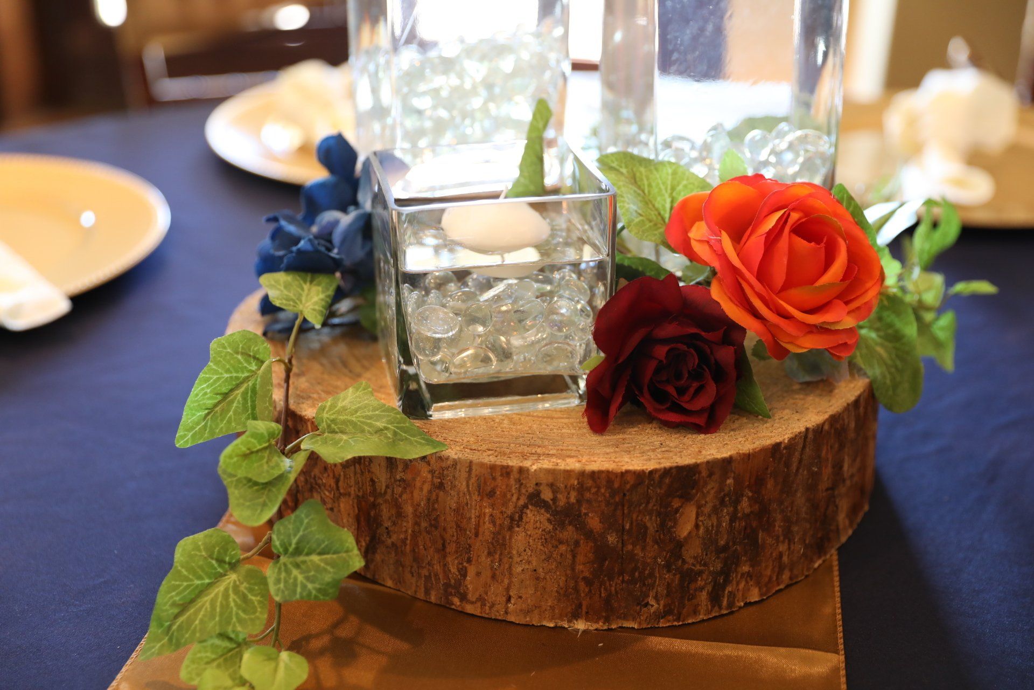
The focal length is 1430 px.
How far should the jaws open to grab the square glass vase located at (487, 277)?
11.3 centimetres
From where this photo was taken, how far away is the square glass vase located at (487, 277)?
68.1 centimetres
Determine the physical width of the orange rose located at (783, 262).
9.9 centimetres
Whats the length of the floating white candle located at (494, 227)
5.0 centimetres
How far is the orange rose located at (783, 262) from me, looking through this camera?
64.3 centimetres
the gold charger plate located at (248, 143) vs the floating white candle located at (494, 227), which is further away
the gold charger plate
